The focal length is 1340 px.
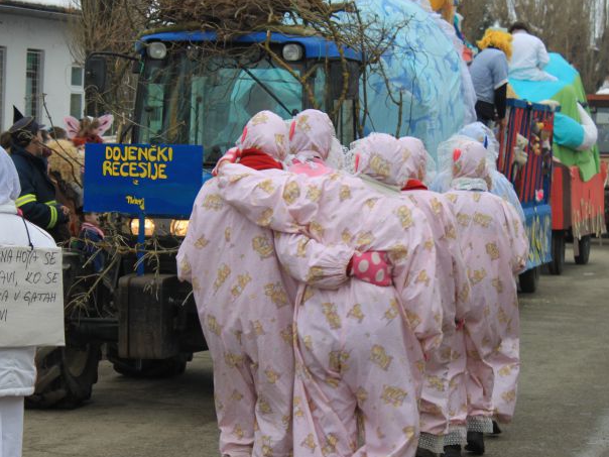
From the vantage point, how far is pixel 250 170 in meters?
5.66

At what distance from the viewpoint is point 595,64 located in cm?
4641

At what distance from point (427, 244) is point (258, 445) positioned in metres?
1.12

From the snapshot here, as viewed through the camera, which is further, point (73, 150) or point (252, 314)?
point (73, 150)

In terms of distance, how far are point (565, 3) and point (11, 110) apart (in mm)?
23697

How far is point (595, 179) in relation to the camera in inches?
772

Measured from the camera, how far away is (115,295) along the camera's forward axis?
28.8 feet

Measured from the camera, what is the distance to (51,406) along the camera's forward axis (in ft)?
30.6

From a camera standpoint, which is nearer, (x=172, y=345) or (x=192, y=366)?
(x=172, y=345)

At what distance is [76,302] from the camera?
8925 mm

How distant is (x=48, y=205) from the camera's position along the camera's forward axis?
30.6ft

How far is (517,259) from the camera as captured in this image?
818 centimetres

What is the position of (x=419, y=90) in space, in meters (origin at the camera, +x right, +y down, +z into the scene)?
(0.91, -1.09, 10.51)

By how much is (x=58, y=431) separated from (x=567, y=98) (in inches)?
442

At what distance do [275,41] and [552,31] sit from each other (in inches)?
1359

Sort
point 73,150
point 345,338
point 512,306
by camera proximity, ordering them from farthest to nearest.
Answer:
point 73,150 → point 512,306 → point 345,338

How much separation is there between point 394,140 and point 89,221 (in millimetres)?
3853

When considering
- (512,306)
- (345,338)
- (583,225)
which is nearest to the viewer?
(345,338)

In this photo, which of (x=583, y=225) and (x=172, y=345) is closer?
(x=172, y=345)

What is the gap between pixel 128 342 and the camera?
8560 mm

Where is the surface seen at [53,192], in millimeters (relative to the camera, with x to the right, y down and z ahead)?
(-1840, -267, 9925)

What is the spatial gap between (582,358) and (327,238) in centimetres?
689

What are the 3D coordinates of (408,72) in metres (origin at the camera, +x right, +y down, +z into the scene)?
(0.82, -1.22, 10.42)
